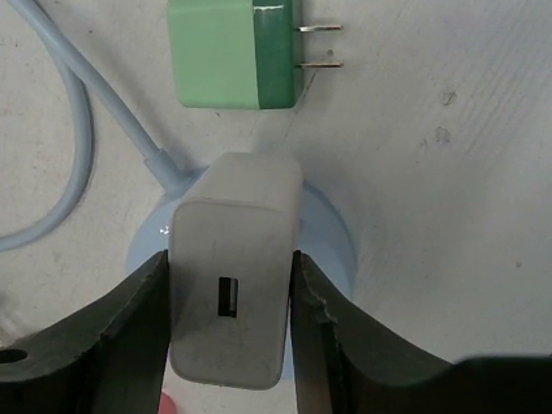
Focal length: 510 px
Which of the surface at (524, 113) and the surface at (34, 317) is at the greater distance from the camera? the surface at (34, 317)
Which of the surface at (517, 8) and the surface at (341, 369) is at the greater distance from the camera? the surface at (517, 8)
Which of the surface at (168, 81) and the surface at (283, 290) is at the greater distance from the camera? the surface at (168, 81)
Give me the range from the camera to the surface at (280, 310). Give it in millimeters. 130 mm
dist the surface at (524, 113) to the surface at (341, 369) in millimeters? 161 mm
